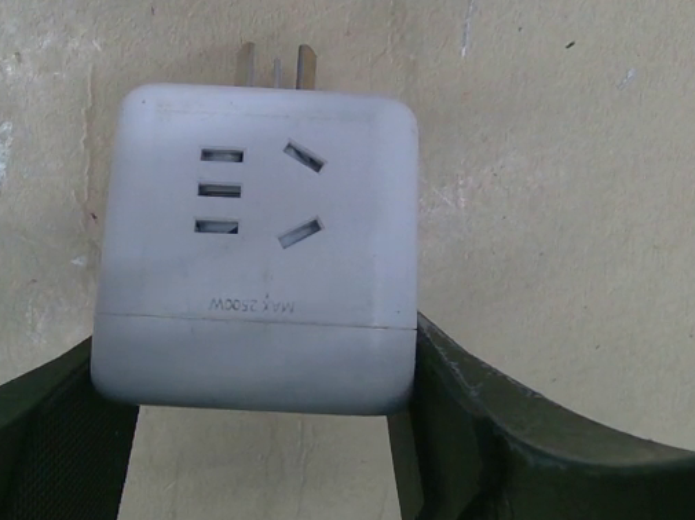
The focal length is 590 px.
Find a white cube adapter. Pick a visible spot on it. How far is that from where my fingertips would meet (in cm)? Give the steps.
Where the fingertips would meet: pixel (273, 314), depth: about 14.8 cm
White cube adapter: pixel (258, 314), depth: about 9.8 cm
Forward = object depth - fingertip depth = 9.8 - 14.8 = -5.0 cm
Right of the fingertips: about 0.0 cm
Down from the fingertips: about -0.8 cm
Total distance = sqrt(forward^2 + right^2 + down^2) = sqrt((-5.0)^2 + 0.0^2 + (-0.8)^2) = 5.1 cm
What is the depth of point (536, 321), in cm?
20.5
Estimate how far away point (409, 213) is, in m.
0.104
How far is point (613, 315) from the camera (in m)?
0.211
